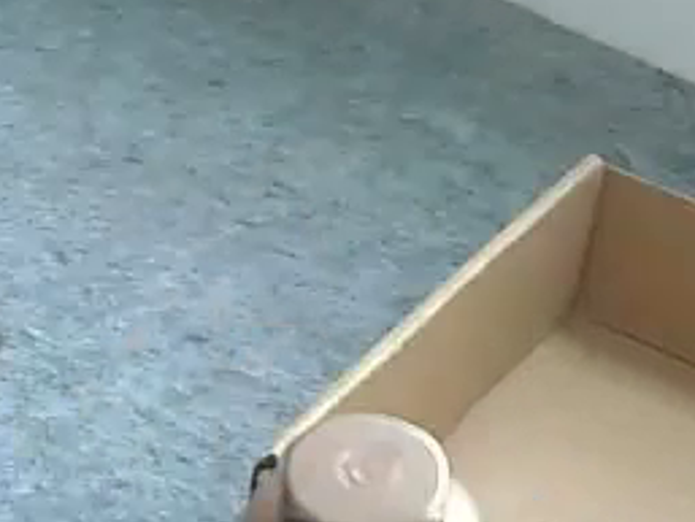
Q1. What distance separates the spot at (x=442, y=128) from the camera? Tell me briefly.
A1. The depth of the spot at (x=442, y=128) is 17.4 inches.

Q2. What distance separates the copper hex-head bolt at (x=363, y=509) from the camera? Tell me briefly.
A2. The depth of the copper hex-head bolt at (x=363, y=509) is 3.9 inches.

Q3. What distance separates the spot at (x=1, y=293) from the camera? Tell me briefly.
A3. The depth of the spot at (x=1, y=293) is 13.4 inches.

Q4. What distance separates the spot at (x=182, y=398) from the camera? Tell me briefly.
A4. The depth of the spot at (x=182, y=398) is 12.3 inches.

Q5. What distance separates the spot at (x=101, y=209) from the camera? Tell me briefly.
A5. The depth of the spot at (x=101, y=209) is 14.9 inches.

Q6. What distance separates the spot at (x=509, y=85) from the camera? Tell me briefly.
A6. The depth of the spot at (x=509, y=85) is 18.7 inches.

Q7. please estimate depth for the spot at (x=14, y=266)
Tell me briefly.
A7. Along the camera's viewing axis, the spot at (x=14, y=266) is 13.8 inches out.

